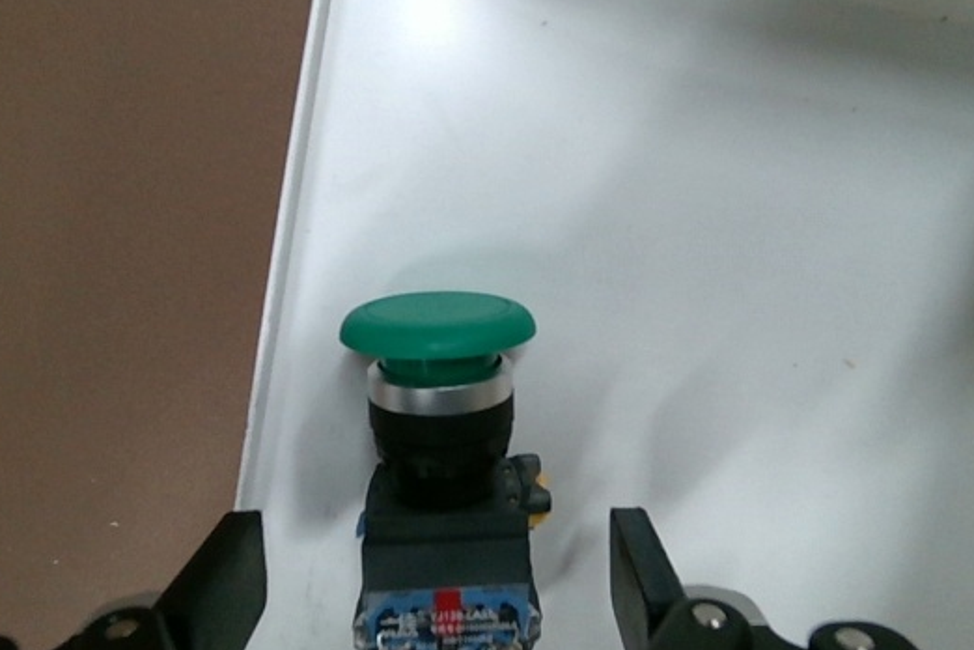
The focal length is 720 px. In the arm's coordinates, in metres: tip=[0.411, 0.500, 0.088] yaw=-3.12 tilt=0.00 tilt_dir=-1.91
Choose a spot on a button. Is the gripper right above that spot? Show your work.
Button: pixel (439, 466)
Spot straight below the gripper: (436, 535)
Gap right in the picture ~ 0.003 m
Gap up in the picture ~ 0.027 m
Picture right, in the arm's axes = (cos(yaw), sin(yaw)) = (cos(-3.12), sin(-3.12)) = (-1.000, -0.022)
Picture up, in the arm's axes = (-sin(yaw), cos(yaw)) = (0.022, -1.000)
Move = gap right * picture right + gap up * picture up = 0.003 * (-1.000, -0.022) + 0.027 * (0.022, -1.000) = (-0.002, -0.027) m
New position = tip + move = (0.411, 0.500) + (-0.002, -0.027) = (0.409, 0.473) m
Distance to move = sqrt((-0.002)**2 + (-0.027)**2) = 0.027 m
Lined up (within 0.02 m)? 0.027 >= 0.02, so no
